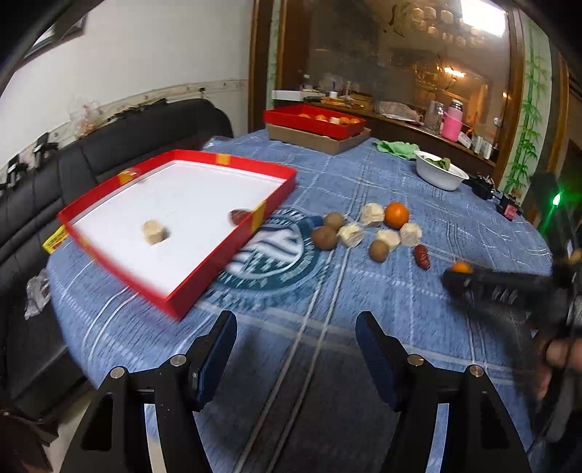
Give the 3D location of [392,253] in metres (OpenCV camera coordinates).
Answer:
(0.110, -0.006, 0.231)

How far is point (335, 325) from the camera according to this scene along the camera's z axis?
0.529ft

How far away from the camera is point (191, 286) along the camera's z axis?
15.4 centimetres

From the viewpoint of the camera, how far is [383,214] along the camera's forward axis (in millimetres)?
254

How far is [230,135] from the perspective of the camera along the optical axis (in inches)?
48.89

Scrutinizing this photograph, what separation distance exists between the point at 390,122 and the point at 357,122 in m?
0.301

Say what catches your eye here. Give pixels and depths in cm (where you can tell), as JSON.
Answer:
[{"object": "white floor", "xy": [109, 213], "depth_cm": 23.0}, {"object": "beige block", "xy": [155, 231], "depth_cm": 19.5}, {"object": "dark red date", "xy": [238, 215]}, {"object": "black sofa", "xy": [109, 138]}]

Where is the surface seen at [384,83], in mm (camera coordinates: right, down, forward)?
(468, -896, 812)

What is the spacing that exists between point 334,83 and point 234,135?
86.7 centimetres

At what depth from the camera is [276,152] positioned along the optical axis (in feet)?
1.481

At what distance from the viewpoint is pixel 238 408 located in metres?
0.108

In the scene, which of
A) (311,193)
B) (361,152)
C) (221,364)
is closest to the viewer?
(221,364)

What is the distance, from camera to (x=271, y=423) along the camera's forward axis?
102mm

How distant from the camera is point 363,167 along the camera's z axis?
0.426 metres

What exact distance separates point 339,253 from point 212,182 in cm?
22.3

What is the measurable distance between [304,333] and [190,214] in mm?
191

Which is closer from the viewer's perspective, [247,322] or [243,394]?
[243,394]
